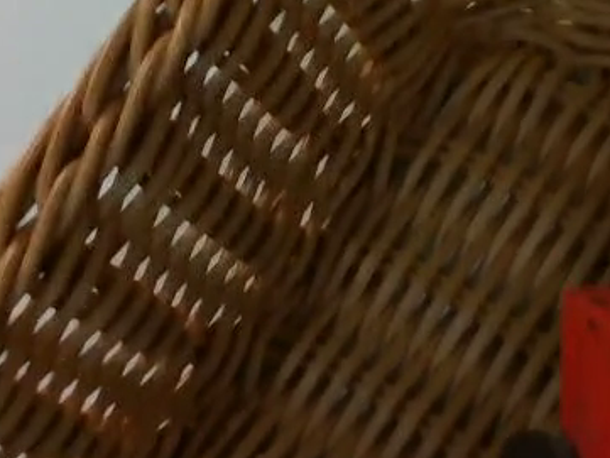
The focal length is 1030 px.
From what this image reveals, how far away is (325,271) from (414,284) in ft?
0.06

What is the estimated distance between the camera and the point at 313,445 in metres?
0.20

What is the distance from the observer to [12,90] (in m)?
0.26

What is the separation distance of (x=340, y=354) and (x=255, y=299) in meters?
0.02

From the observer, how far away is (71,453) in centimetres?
19.6

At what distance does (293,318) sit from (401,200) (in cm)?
3.3

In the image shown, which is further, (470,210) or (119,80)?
(470,210)

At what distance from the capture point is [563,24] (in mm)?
207

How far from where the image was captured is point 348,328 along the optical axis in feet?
0.68

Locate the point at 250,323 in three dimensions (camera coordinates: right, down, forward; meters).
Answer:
(-0.011, 0.019, 0.211)

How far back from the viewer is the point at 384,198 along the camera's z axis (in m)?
0.21

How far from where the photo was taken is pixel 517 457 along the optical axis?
10.9 centimetres

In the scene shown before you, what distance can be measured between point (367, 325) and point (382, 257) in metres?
0.01

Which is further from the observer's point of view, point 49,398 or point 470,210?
point 470,210

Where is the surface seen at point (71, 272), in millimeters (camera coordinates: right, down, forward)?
(-39, 7, 179)

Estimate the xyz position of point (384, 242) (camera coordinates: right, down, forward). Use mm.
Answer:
(16, 3, 211)

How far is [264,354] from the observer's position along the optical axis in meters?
0.21

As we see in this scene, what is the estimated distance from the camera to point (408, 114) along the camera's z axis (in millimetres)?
218

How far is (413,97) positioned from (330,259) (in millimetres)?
39

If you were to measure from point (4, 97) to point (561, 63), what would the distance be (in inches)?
5.33
